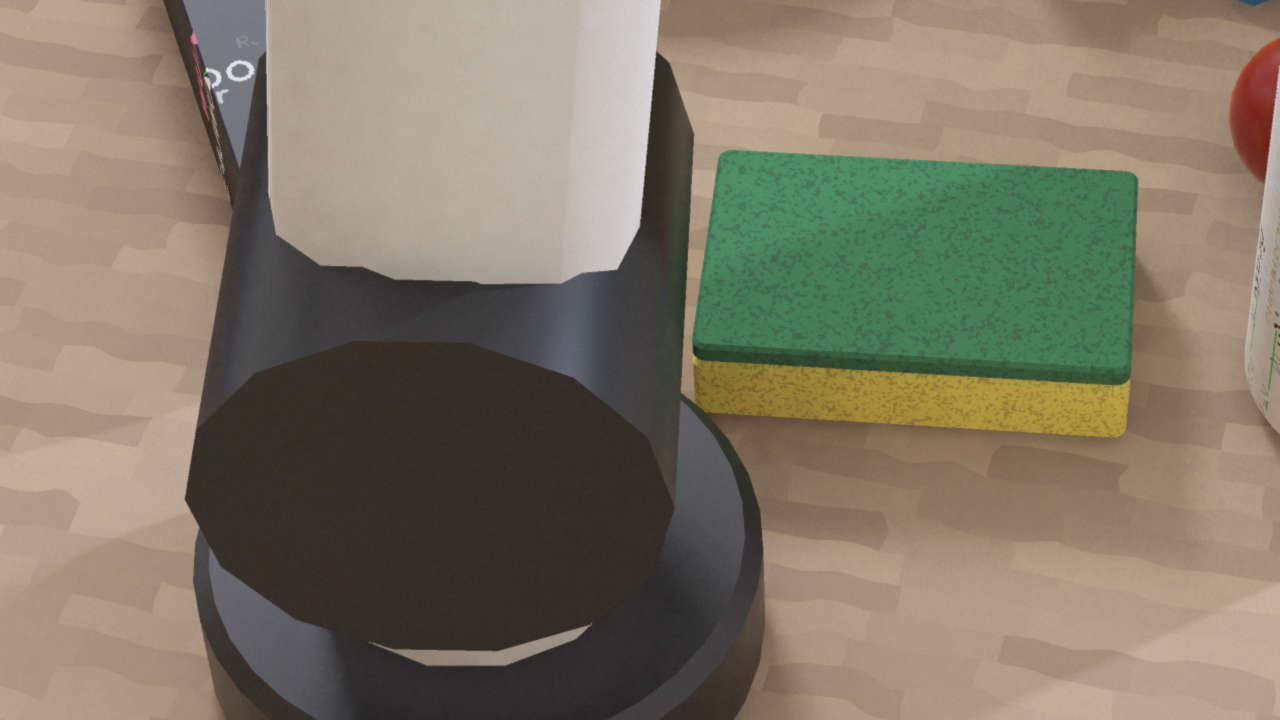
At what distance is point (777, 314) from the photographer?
863mm

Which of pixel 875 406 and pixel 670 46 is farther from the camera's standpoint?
pixel 670 46

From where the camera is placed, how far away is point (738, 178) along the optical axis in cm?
89.4

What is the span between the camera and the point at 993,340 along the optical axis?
855 mm

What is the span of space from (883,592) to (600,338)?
16.0cm

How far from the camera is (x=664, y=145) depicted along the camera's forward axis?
75.5 cm

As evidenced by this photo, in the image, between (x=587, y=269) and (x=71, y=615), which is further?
(x=71, y=615)

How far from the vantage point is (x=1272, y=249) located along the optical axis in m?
0.827

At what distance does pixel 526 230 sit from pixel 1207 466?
0.236 meters

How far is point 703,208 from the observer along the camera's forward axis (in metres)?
0.923

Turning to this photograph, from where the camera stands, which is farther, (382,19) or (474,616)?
(474,616)

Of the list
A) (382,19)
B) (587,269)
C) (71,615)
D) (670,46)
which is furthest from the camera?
(670,46)

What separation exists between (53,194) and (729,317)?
0.190 meters

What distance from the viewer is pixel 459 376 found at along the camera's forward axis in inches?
27.21

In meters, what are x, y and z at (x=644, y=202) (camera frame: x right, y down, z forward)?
(0.001, -0.032, 0.738)

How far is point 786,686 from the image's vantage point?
32.32 inches

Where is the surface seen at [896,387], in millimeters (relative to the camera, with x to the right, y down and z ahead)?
(60, 6, 860)

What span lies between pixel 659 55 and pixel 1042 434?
0.158 meters

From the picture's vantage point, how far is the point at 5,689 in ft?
2.721

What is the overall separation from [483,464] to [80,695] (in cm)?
16.2

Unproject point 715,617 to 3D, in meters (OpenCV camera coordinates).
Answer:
(0.016, 0.056, 0.791)

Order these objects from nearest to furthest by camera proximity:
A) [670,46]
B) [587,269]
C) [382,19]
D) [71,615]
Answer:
1. [382,19]
2. [587,269]
3. [71,615]
4. [670,46]
